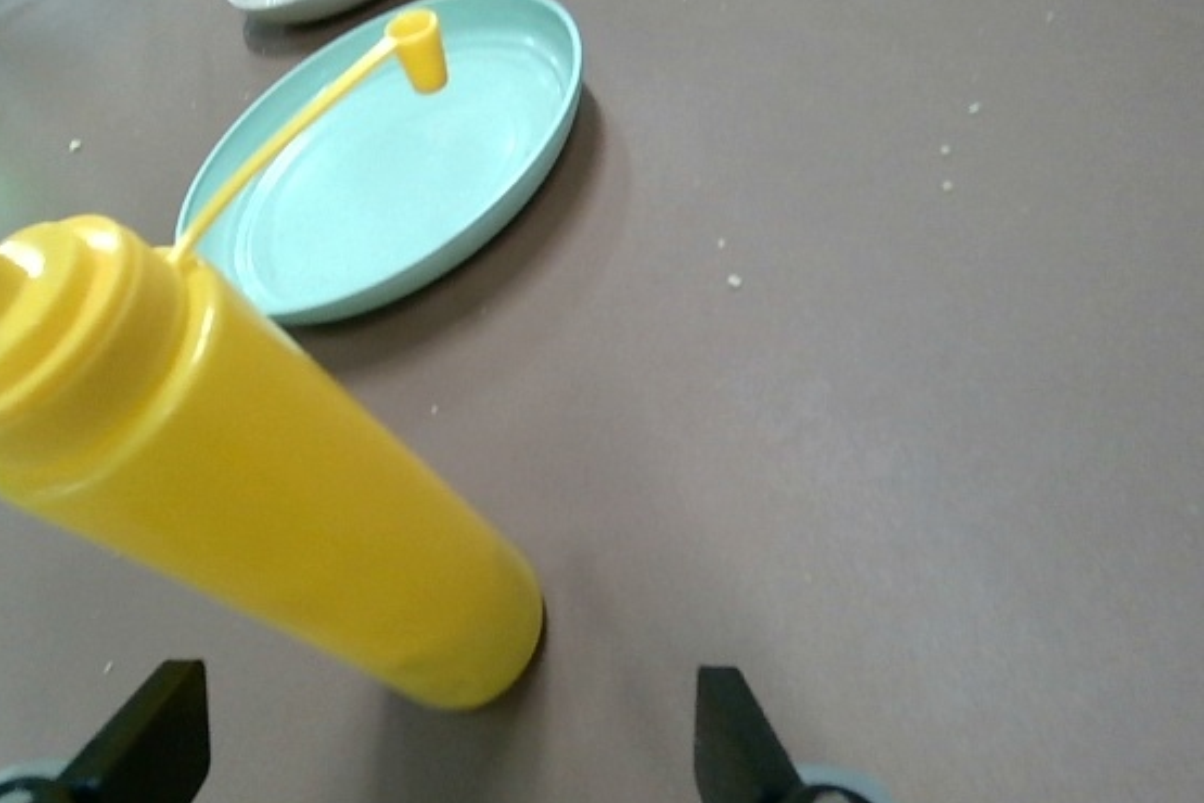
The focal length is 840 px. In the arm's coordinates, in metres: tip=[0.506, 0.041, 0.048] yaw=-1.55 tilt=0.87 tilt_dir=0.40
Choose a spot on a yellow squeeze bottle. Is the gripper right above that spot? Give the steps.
Yellow squeeze bottle: at (122, 391)
Going straight down, the gripper lands at: (561, 751)
Error right in the picture ~ -0.008 m
Error up in the picture ~ 0.015 m
Picture right, in the arm's axes = (cos(yaw), sin(yaw)) = (cos(-1.55), sin(-1.55)) = (0.021, -1.000)
Picture up, in the arm's axes = (-sin(yaw), cos(yaw)) = (1.000, 0.021)
Move = error right * picture right + error up * picture up = -0.008 * (0.021, -1.000) + 0.015 * (1.000, 0.021) = (0.015, 0.008) m
New position = tip + move = (0.506, 0.041) + (0.015, 0.008) = (0.521, 0.049) m
Distance to move = sqrt(0.015**2 + 0.008**2) = 0.017 m
Lined up (within 0.02 m)? 0.017 < 0.02, so yes
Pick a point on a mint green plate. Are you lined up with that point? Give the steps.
Mint green plate: at (402, 181)
Going straight down, the gripper lands at: (561, 751)
Error right in the picture ~ -0.058 m
Error up in the picture ~ 0.242 m
Picture right, in the arm's axes = (cos(yaw), sin(yaw)) = (cos(-1.55), sin(-1.55)) = (0.021, -1.000)
Picture up, in the arm's axes = (-sin(yaw), cos(yaw)) = (1.000, 0.021)
Move = error right * picture right + error up * picture up = -0.058 * (0.021, -1.000) + 0.242 * (1.000, 0.021) = (0.241, 0.063) m
New position = tip + move = (0.506, 0.041) + (0.241, 0.063) = (0.747, 0.104) m
Distance to move = sqrt(0.241**2 + 0.063**2) = 0.249 m
Lined up (within 0.02 m)? 0.249 >= 0.02, so no
